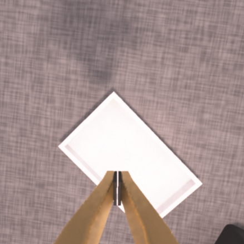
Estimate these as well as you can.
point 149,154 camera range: 401 mm
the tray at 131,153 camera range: 402 mm
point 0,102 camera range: 399 mm
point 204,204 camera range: 413 mm
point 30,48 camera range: 387 mm
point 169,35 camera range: 380 mm
